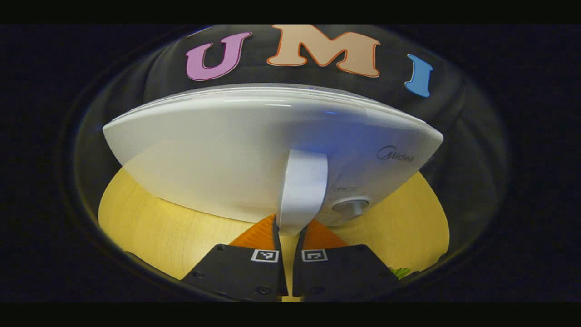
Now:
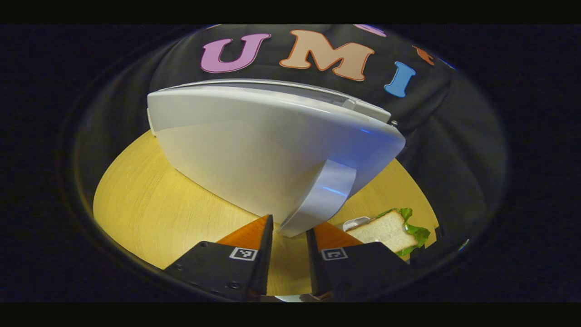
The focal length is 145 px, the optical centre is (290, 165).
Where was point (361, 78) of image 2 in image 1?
[375, 74]
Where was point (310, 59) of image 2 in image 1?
[305, 53]
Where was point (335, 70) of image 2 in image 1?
[340, 64]
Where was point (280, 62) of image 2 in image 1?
[268, 61]
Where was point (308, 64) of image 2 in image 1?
[304, 60]
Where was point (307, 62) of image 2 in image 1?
[301, 57]
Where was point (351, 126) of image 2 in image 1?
moved
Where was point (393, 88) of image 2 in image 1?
[415, 86]
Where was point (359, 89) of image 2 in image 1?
[375, 87]
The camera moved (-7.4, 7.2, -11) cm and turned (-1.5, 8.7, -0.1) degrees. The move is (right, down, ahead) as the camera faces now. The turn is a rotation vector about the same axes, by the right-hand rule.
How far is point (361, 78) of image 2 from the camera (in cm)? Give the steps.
In image 1: (375, 74)
Lens distortion: too large to triangulate
Estimated depth ≈ 45.6 cm
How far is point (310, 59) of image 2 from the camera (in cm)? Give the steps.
In image 1: (305, 53)
Lens distortion: too large to triangulate
Estimated depth ≈ 40.4 cm
